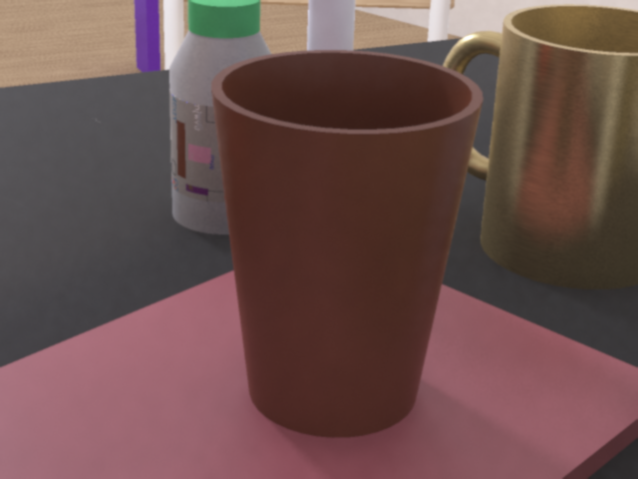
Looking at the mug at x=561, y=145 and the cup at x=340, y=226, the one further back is the mug.
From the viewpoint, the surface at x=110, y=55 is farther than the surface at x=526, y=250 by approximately three hundred centimetres.
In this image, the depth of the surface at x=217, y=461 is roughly thirty-three centimetres.
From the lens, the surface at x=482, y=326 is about forty-one centimetres away.
